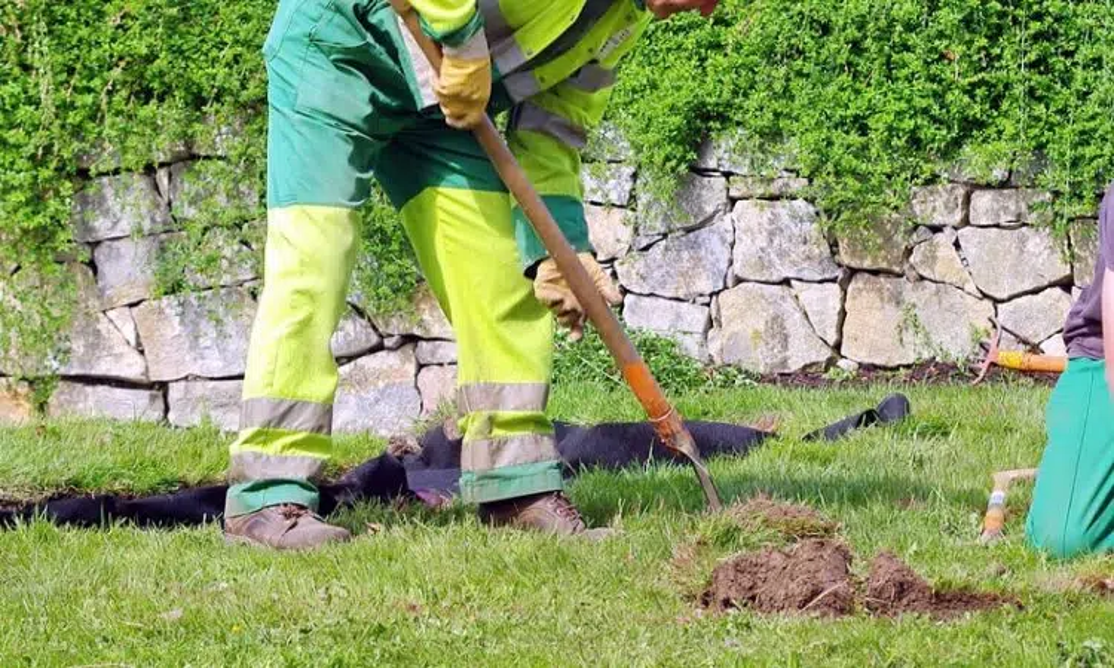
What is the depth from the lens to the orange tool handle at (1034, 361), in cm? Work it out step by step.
Edges: (995, 358), (1065, 367)
True size across the view ≈ 23.8 cm
Size in pixels = √((1065 − 995)² + (367 − 358)²) = 71 px
Focal length ≈ 3290 px
Depth = focal length × true size / size in pixels = 3290 × 23.8 / 71 = 1102.8 cm
